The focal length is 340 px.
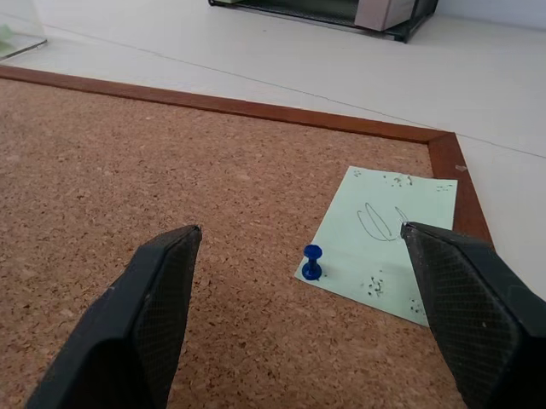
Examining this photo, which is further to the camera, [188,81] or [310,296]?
[188,81]

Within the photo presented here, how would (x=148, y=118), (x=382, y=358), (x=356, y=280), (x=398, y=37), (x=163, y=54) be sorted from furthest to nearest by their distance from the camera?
(x=398, y=37) > (x=163, y=54) > (x=148, y=118) > (x=356, y=280) > (x=382, y=358)

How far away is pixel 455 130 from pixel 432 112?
0.028 metres

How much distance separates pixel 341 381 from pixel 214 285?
51 millimetres

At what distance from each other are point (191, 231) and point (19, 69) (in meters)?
0.255

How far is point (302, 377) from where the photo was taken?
0.317 ft

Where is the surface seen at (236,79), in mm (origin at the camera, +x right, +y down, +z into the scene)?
(-28, -109, 291)

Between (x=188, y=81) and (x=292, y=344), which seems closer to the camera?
(x=292, y=344)

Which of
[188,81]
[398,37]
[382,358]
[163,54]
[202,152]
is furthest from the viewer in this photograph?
[398,37]

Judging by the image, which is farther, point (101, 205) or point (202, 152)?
point (202, 152)

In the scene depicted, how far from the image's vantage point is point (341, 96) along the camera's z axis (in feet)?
0.900

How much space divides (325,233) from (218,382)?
7.1 centimetres

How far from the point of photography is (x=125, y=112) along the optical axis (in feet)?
0.700

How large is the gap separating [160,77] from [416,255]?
0.871ft

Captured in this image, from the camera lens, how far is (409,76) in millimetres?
318

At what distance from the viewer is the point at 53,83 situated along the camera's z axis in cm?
23.8

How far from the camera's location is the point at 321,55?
0.348m

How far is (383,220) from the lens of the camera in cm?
14.8

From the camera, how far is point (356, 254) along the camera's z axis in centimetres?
13.3

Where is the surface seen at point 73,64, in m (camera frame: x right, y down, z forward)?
(-0.177, -0.128, 0.301)

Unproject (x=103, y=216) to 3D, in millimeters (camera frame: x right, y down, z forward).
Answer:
(-70, 5, 142)

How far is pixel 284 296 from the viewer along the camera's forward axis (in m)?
0.117

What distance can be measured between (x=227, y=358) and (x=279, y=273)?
0.036 meters
